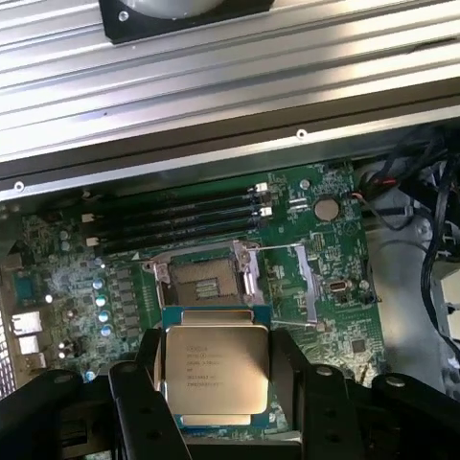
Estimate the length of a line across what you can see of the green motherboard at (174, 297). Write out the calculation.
Physical size ~ 27.9 cm
Opposite edges: (51, 315), (368, 270)
Apparent size = sqrt((368 - 51)**2 + (315 - 270)**2) = 320 px
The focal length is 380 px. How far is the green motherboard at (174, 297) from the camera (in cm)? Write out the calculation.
Distance = focal length * physical size / apparent size = 380 * 27.9 / 320 = 33.1 cm
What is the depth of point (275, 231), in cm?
32.6
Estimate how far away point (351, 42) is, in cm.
34.5
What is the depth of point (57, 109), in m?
0.358
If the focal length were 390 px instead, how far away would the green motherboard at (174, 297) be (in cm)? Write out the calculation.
Distance = focal length * physical size / apparent size = 390 * 27.9 / 320 = 34.0 cm
